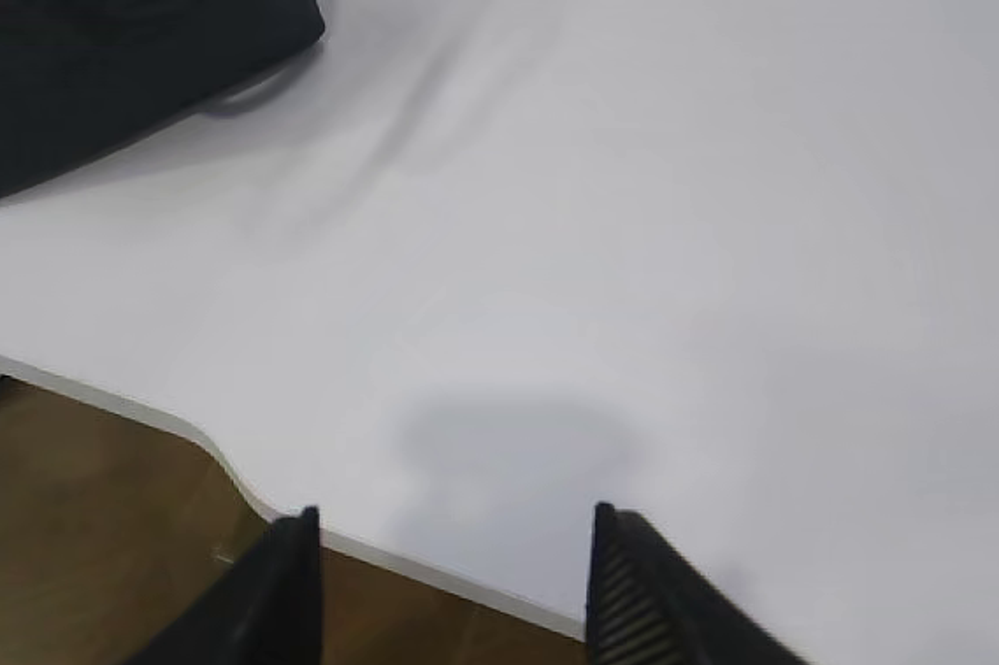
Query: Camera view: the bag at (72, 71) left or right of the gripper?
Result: left
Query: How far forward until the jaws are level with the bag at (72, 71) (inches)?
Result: 13.2in
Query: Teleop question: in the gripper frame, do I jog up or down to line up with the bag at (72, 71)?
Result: up
